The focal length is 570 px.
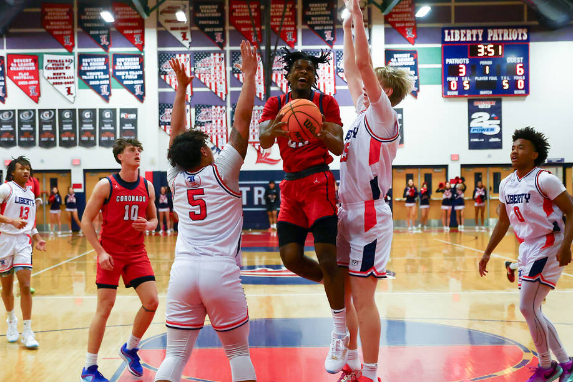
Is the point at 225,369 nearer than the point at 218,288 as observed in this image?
No

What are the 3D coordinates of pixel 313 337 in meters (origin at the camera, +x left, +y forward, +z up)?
(-0.27, 5.62, -1.45)

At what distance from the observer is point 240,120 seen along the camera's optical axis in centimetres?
325

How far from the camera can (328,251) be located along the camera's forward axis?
3666 millimetres

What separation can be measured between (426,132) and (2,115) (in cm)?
1550

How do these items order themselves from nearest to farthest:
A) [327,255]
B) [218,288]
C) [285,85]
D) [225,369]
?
[218,288] → [327,255] → [225,369] → [285,85]

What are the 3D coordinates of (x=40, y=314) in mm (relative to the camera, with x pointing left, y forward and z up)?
(2992, 6840, -1498)

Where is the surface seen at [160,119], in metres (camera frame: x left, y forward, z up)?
(4.60, 20.85, 2.59)

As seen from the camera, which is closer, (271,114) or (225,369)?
(271,114)

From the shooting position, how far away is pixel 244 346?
3188 millimetres

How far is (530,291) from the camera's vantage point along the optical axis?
13.4 ft

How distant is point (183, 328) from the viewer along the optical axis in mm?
3138

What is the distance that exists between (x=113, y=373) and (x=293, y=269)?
1.90 meters

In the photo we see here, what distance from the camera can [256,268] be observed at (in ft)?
34.6

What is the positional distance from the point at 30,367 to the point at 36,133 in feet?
58.4

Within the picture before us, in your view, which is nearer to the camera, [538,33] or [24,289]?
[24,289]

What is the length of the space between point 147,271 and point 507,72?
19.8 m

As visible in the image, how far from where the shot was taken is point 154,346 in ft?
17.7

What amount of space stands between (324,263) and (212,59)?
18404 mm

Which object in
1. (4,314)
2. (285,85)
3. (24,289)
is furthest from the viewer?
(285,85)

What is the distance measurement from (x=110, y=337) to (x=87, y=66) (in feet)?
56.4

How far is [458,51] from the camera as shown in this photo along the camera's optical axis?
21.4 m

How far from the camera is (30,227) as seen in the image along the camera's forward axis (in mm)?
5945
